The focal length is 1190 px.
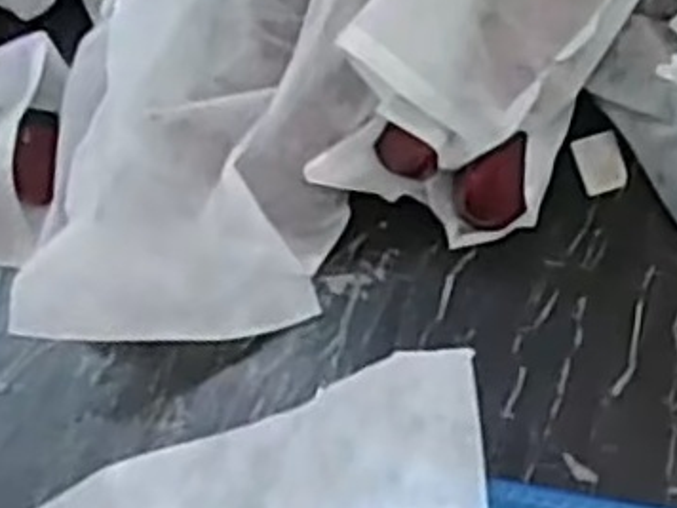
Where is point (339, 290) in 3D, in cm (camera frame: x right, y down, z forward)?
(0.3, 2.4, 81.4)

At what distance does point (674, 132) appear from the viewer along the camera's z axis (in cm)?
73.7

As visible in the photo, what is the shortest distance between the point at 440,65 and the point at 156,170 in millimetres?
207

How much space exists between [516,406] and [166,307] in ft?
0.809

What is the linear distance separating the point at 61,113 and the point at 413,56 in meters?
0.291

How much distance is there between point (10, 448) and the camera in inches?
32.53

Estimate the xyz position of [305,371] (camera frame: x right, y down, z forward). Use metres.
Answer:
(-0.019, 0.077, 0.793)

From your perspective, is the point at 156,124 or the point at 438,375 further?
the point at 156,124

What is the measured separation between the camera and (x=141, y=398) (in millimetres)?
823

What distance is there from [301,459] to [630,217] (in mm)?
271

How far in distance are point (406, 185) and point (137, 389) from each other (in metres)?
0.222

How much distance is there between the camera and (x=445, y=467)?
24.85 inches

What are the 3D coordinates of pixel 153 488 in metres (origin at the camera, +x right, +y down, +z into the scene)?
(-0.103, 0.136, 0.721)

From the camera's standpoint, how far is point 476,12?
0.734 metres

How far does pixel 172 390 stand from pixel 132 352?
4.2 centimetres

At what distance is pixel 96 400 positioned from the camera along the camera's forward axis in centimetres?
82.8

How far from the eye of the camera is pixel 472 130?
2.431 feet

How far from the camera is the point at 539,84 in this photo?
73.2 centimetres

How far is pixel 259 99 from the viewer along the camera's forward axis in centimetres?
80.7

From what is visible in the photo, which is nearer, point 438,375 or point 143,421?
point 438,375

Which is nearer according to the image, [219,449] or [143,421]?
[219,449]
